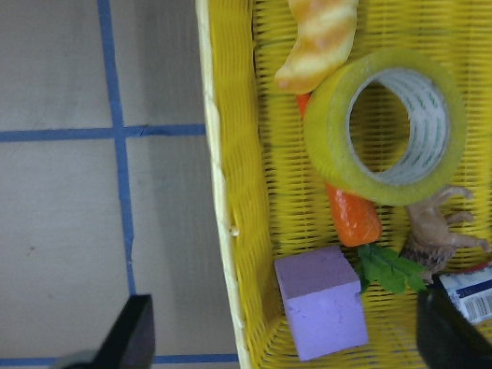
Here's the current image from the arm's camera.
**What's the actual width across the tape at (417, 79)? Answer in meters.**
Approximately 0.12 m

